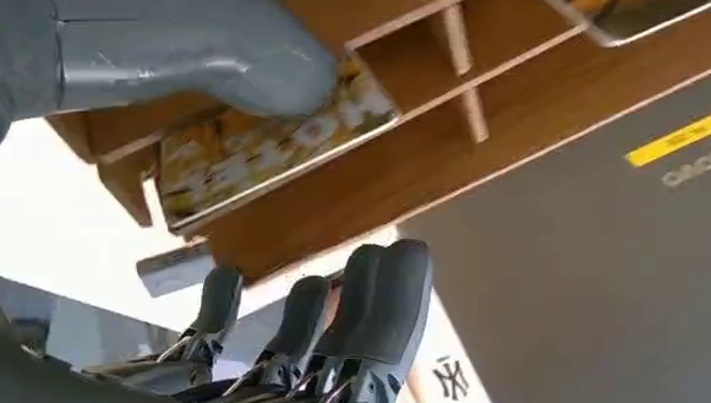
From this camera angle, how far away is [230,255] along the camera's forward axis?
0.172m

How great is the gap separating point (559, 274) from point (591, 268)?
0.054 ft

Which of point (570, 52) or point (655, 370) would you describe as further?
point (655, 370)

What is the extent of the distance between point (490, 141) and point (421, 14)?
0.051 m

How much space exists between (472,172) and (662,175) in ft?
0.636

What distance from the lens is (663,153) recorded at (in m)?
0.312

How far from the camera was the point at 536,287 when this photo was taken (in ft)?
0.953

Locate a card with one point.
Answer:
(274, 137)

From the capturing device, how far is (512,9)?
6.14 inches

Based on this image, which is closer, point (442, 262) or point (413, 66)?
point (413, 66)

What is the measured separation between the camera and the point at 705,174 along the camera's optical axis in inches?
11.67

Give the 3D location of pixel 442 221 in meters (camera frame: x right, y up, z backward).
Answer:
(0.054, -0.013, -0.335)

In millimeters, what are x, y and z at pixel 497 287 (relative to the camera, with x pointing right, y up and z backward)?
(79, -48, -298)

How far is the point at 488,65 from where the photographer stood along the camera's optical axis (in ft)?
0.495

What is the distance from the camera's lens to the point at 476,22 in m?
0.157

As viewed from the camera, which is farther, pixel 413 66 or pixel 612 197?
pixel 612 197

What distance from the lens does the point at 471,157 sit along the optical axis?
0.168m

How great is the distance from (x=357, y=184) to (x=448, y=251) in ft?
0.532
